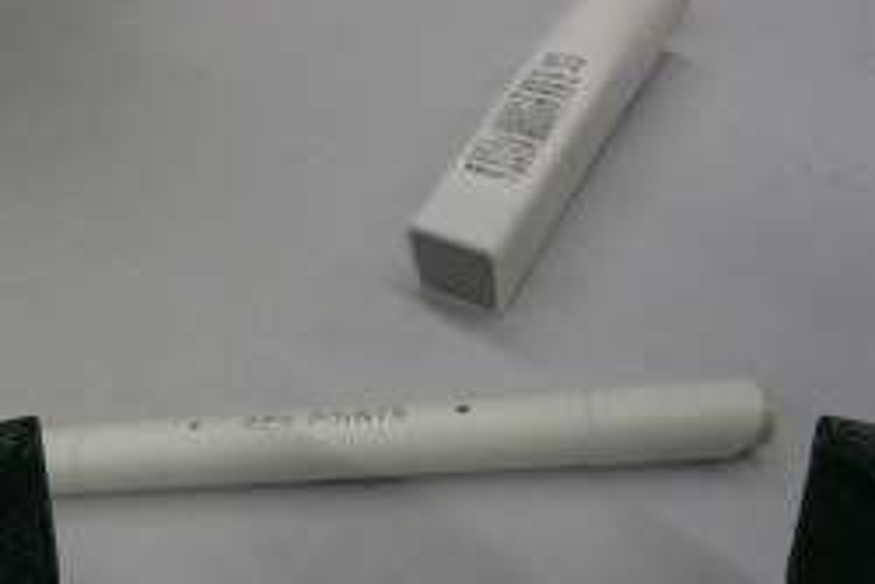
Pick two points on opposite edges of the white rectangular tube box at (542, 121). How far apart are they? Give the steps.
Physical size ≈ 2.3 cm
Endpoints: (502, 96), (597, 155)
Size in the image = √((597 − 502)² + (155 − 96)²) = 112 px
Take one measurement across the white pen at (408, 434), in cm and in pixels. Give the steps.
Physical size ≈ 1.1 cm
Endpoints: (407, 405), (411, 472)
Size in the image = √((411 − 407)² + (472 − 405)²) = 67 px
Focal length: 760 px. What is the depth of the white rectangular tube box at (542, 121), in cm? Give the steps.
Depth = focal length × physical size / size in the image = 760 × 2.3 / 112 = 15.6 cm
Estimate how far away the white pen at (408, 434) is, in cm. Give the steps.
Depth = focal length × physical size / size in the image = 760 × 1.1 / 67 = 12.5 cm
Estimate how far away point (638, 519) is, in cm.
12.3
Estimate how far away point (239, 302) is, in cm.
16.5
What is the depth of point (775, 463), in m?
0.12
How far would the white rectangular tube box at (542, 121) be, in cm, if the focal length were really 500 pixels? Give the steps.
Depth = focal length × physical size / size in the image = 500 × 2.3 / 112 = 10.3 cm
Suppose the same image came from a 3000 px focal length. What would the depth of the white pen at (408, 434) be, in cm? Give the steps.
Depth = focal length × physical size / size in the image = 3000 × 1.1 / 67 = 49.3 cm
